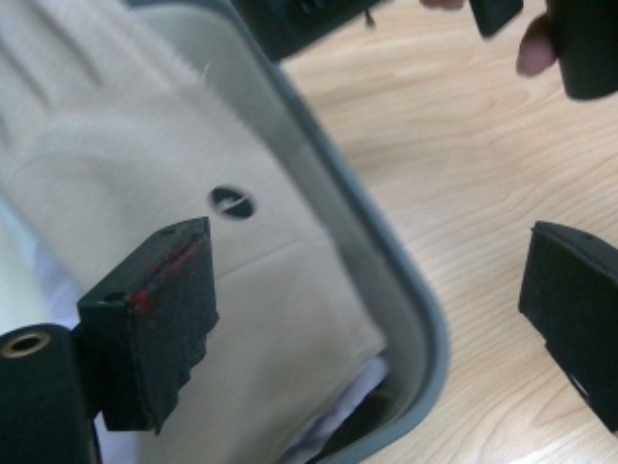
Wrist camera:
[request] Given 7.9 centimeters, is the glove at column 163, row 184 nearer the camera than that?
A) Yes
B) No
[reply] B
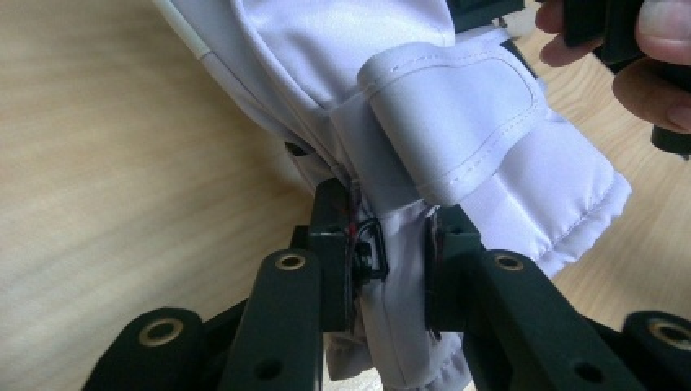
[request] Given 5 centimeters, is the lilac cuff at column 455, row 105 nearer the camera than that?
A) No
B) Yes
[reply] A
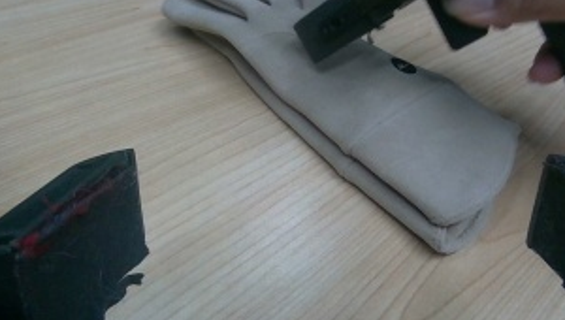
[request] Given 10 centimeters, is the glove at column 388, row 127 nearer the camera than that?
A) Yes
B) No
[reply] B
